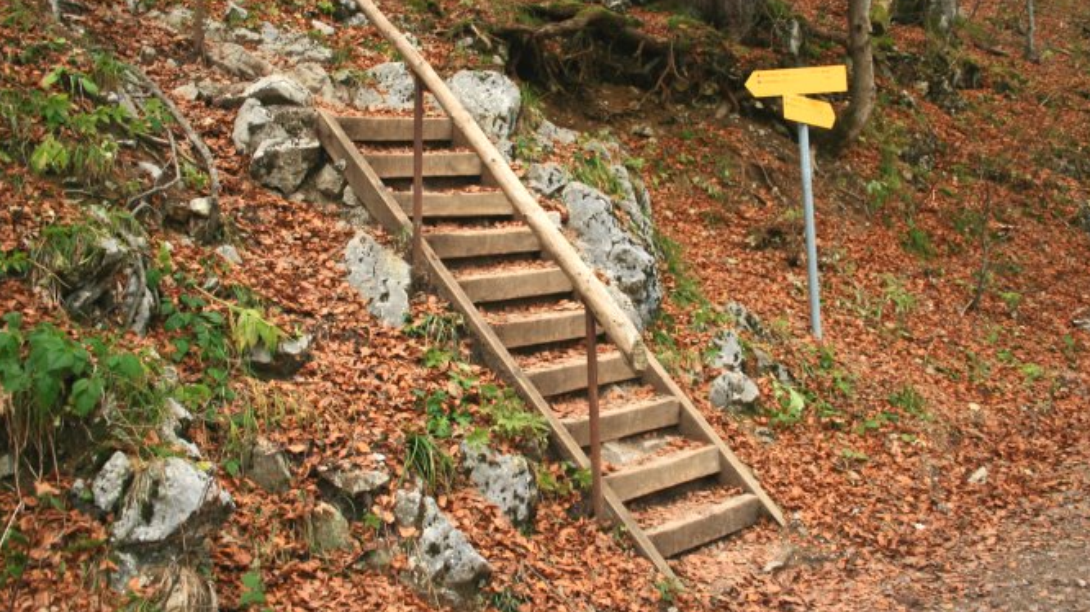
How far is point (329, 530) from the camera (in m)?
4.41
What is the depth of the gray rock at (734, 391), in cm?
728.9
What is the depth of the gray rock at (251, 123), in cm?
665.6
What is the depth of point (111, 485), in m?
3.84
